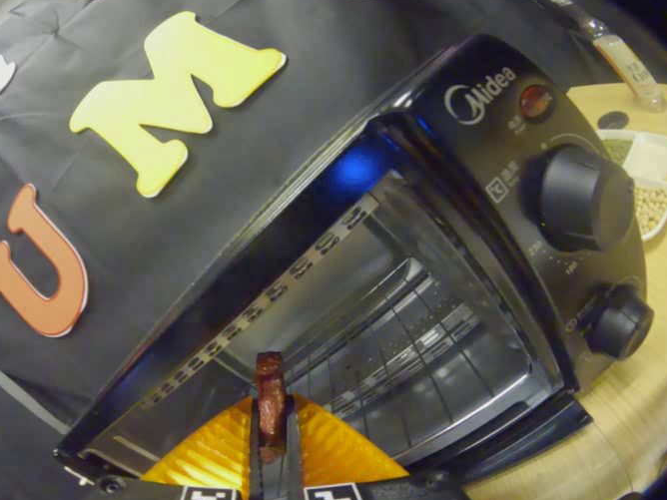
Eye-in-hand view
> Tell me the distance between the camera and the orange ribbed plate at [216, 452]. Answer in millimeters. Leave out the unit.
79
> what depth is pixel [213, 183] at
Answer in millimeters. Leave out the unit.
462
> Out of pixel [324, 432] and pixel [184, 278], which one is the farther away?
pixel [184, 278]
> Let me check the distance from the orange ribbed plate at [216, 452] to pixel [83, 124]. Answer in millimeters. Leave out the unit.
650
> Depth of pixel [398, 55] from the viewer, in millimeters? Leave out the unit.
445
